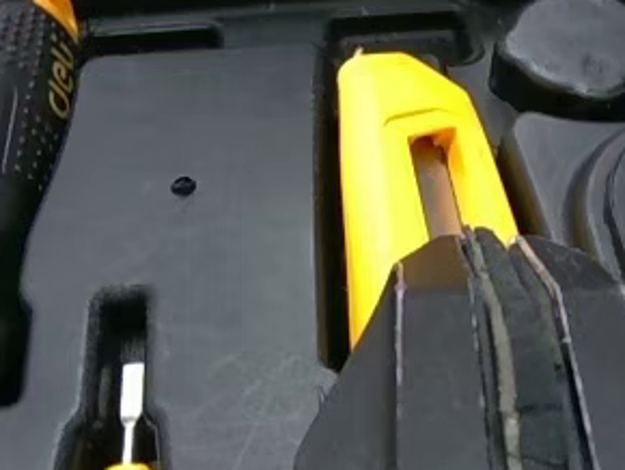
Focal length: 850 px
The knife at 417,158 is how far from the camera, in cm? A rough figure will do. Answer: ~12 cm
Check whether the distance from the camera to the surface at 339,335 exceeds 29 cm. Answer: no
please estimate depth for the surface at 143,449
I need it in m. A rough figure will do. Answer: ~0.11 m
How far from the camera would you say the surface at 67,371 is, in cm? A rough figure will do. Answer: ~12 cm
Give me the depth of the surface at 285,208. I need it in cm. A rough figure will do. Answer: ~13 cm
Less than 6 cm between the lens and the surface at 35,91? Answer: no
